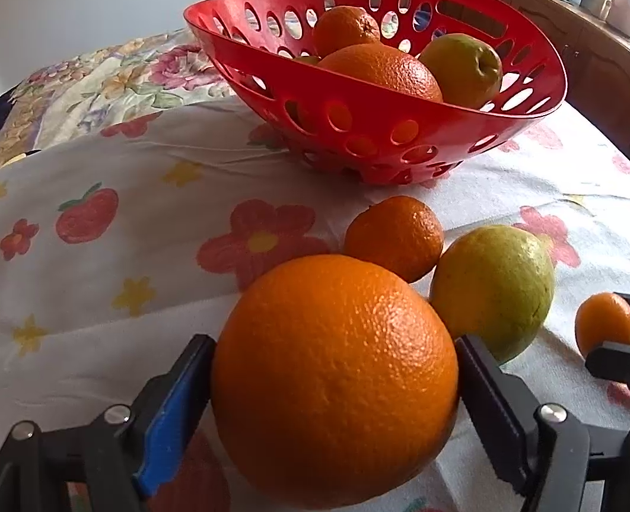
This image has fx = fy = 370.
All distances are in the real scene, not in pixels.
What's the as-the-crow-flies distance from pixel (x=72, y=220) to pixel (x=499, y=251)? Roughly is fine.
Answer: 24 cm.
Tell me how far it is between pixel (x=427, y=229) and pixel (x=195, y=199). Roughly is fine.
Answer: 14 cm.
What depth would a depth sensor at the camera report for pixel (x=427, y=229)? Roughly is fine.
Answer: 15 cm.
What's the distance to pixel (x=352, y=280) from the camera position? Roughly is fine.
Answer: 10 cm.
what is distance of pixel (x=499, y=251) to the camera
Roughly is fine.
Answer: 13 cm.
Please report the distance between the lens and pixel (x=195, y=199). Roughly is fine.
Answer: 21 cm.
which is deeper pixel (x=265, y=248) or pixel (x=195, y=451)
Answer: Pixel (x=265, y=248).
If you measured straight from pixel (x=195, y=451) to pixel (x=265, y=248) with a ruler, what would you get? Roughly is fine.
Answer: 11 cm.
